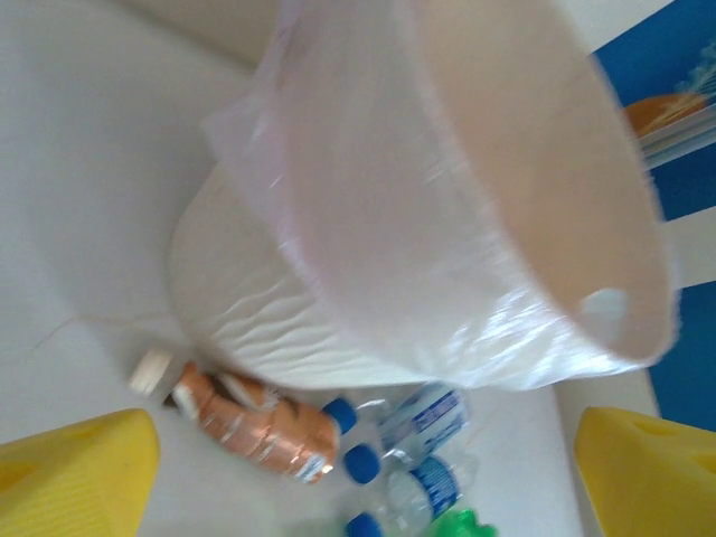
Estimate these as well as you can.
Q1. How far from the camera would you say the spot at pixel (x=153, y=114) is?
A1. 408 mm

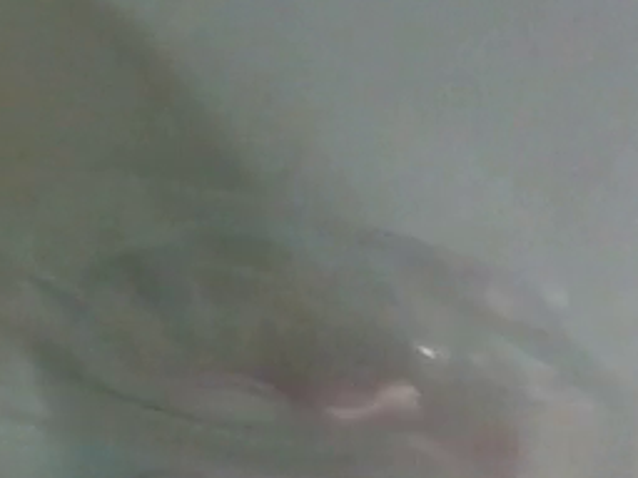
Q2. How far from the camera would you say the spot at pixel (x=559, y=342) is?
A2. 92 mm

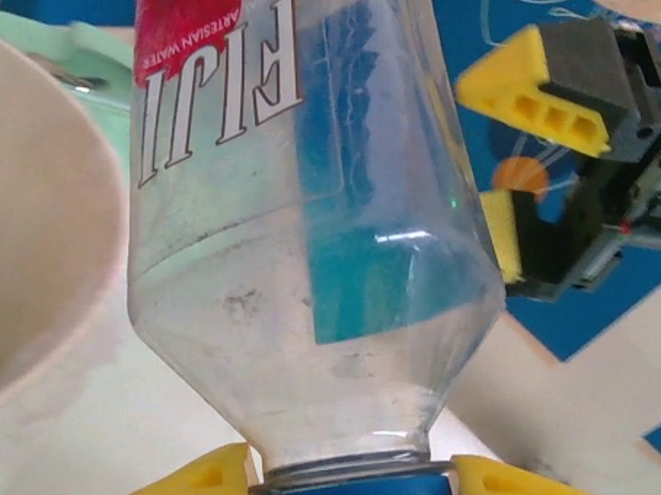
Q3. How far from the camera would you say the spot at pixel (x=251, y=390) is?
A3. 83 mm

